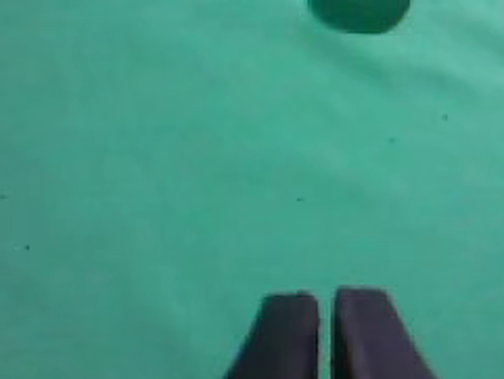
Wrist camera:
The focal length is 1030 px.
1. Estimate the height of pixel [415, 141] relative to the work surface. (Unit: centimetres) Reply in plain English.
It's 0.0 centimeters up.
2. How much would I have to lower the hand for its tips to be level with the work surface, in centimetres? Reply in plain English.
The tips are 16.4 centimeters up.
